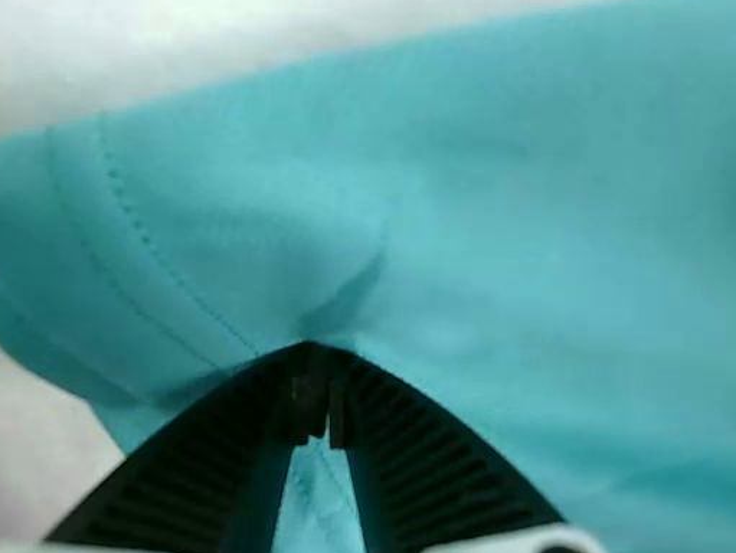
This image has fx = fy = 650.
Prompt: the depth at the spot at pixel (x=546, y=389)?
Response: 6.1 in

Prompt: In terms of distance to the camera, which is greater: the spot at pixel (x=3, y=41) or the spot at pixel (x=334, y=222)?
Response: the spot at pixel (x=334, y=222)

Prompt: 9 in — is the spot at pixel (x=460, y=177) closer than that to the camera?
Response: yes

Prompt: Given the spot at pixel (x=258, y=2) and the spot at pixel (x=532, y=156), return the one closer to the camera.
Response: the spot at pixel (x=258, y=2)

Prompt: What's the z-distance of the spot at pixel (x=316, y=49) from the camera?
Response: 4.2 in

